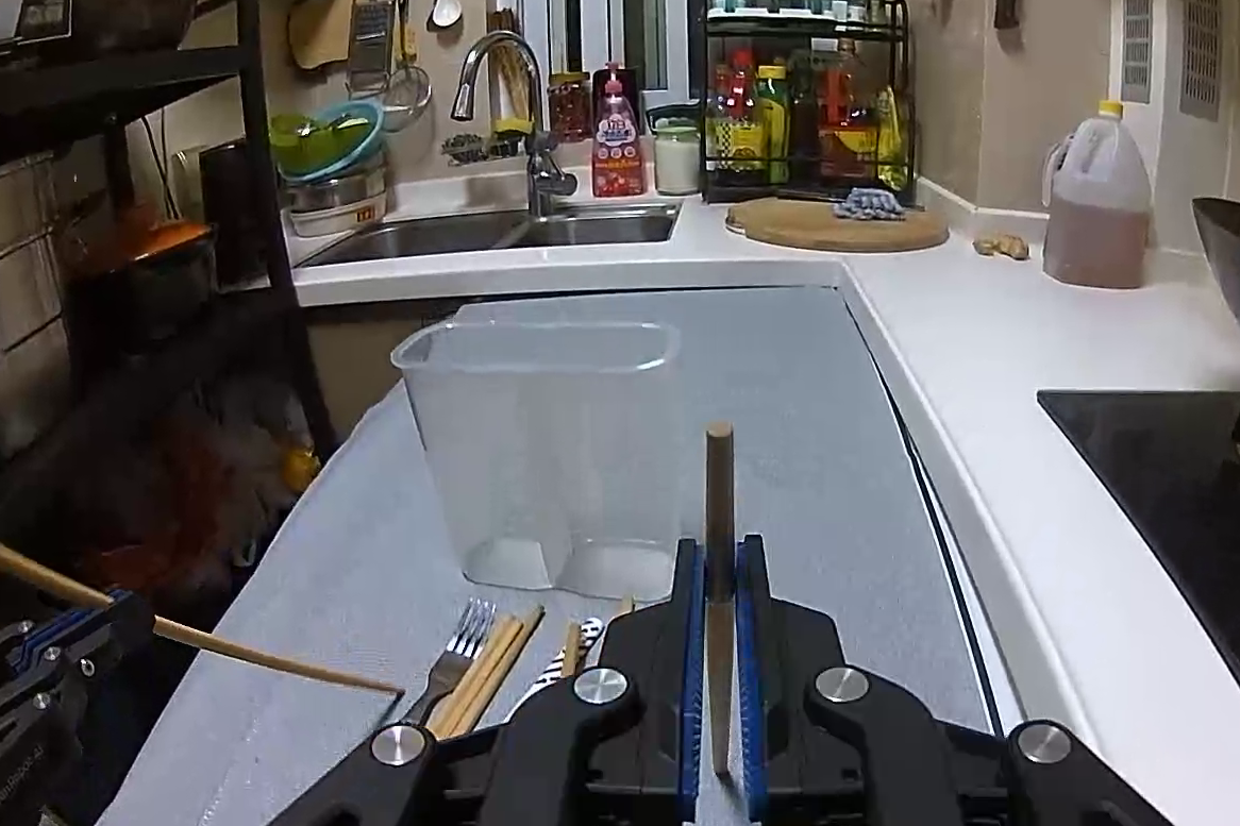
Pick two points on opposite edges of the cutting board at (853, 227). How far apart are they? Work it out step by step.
True size ≈ 34.1 cm
Edge pixels: (726, 219), (948, 234)
Size in pixels = √((948 - 726)² + (234 - 219)²) = 223 px
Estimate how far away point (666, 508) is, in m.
0.349
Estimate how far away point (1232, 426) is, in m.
0.411
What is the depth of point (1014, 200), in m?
0.875
